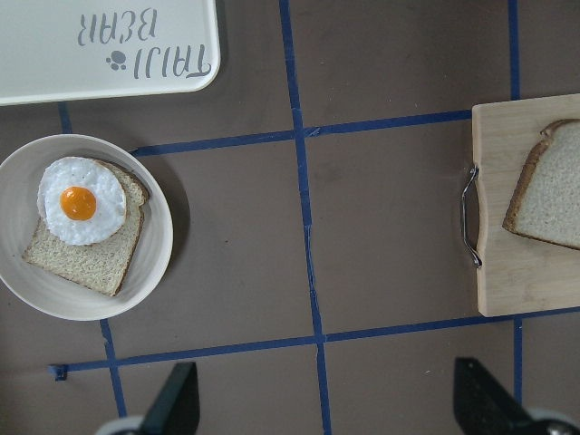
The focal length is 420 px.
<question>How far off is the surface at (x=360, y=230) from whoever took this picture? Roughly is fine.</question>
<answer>Around 19 in.</answer>
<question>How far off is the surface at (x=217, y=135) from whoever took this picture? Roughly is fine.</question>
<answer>Around 18 in.</answer>
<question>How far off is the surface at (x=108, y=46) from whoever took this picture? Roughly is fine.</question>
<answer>Around 17 in.</answer>
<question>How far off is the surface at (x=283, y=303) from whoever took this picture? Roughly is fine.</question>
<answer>Around 19 in.</answer>
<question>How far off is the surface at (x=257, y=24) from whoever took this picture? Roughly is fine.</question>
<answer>Around 17 in.</answer>
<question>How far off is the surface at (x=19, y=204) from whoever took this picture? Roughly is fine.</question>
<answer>Around 18 in.</answer>
